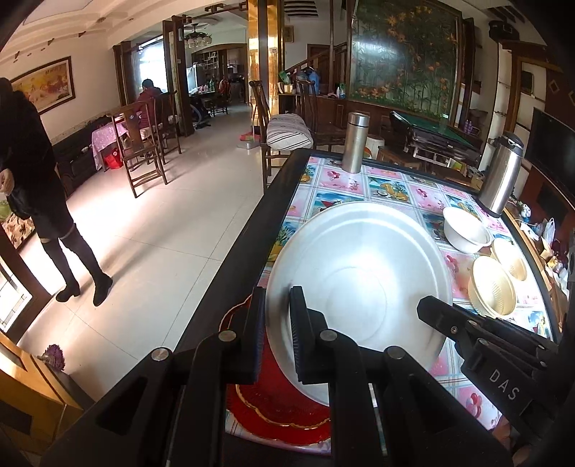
Q1. Do you think the red plate at pixel (273,406) or the spot at (452,257) is closer to the camera?
[a] the red plate at pixel (273,406)
[b] the spot at (452,257)
A1. a

Q2. How far does the spot at (212,137) lie from the point of view of this shot?
[a] 3.53 m
[b] 10.70 m
[c] 6.14 m
A2. a

Q3. How far is the spot at (237,230) beyond the spot at (164,344) as seen from the camera?
[a] 1.95 m
[b] 0.68 m
[c] 3.28 m
[d] 1.15 m
A3. b

Q4. closer to camera: the spot at (247,280) or the spot at (275,165)?
[a] the spot at (275,165)
[b] the spot at (247,280)
A4. b

